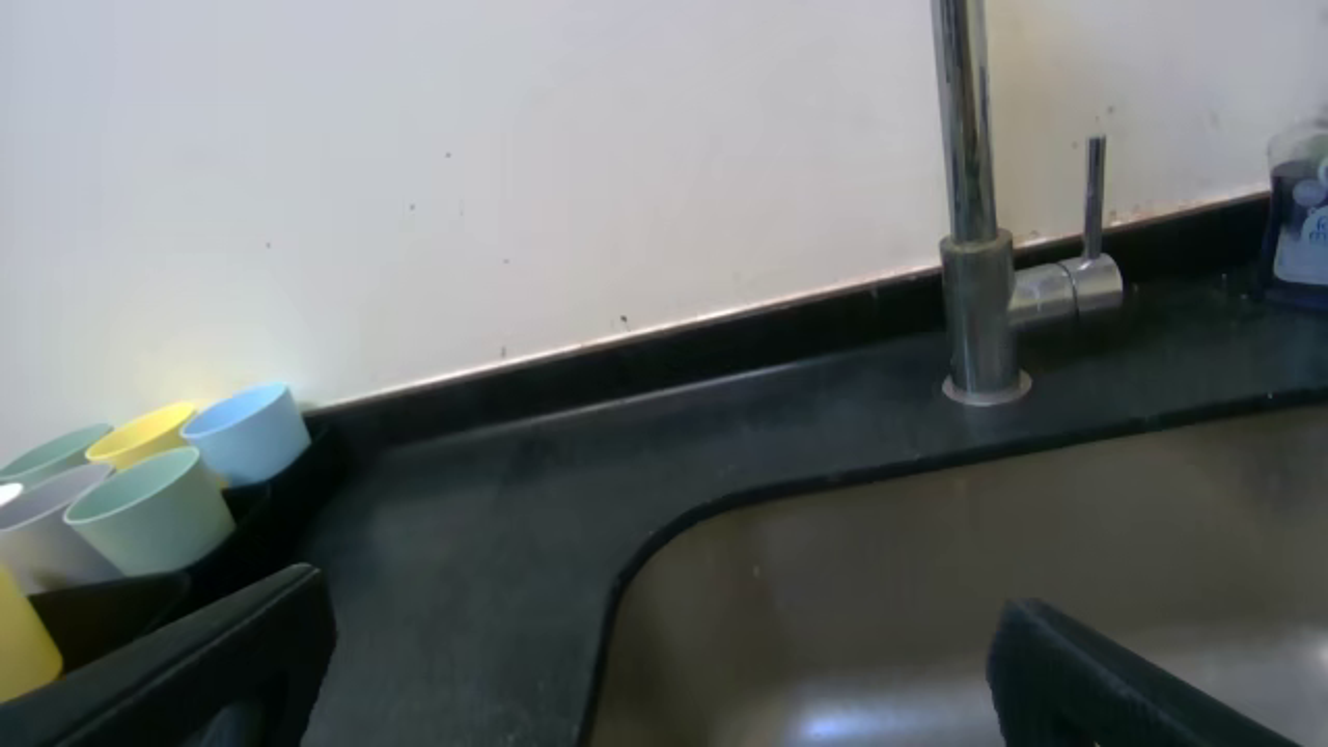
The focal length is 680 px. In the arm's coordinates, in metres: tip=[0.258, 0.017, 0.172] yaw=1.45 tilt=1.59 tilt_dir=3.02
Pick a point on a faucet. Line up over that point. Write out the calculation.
Faucet: at (1003, 299)
Spot straight below the gripper: below the image
Offset right in the image ≈ 0.158 m
Offset up in the image ≈ 0.289 m
Image right, in the arm's axes = (cos(yaw), sin(yaw)) = (cos(1.45), sin(1.45)) = (0.121, 0.993)
Image up, in the arm's axes = (-sin(yaw), cos(yaw)) = (-0.993, 0.121)
Move = offset right · image right + offset up · image up = 0.158 · (0.121, 0.993) + 0.289 · (-0.993, 0.121) = (-0.268, 0.192) m
Goal = tip + move = (0.258, 0.017) + (-0.268, 0.192) = (-0.010, 0.209) m
Distance to move = √((-0.268)² + 0.192²) = 0.330 m
Lined up before moving (within 0.02 m)? 0.330 ≥ 0.02, so no
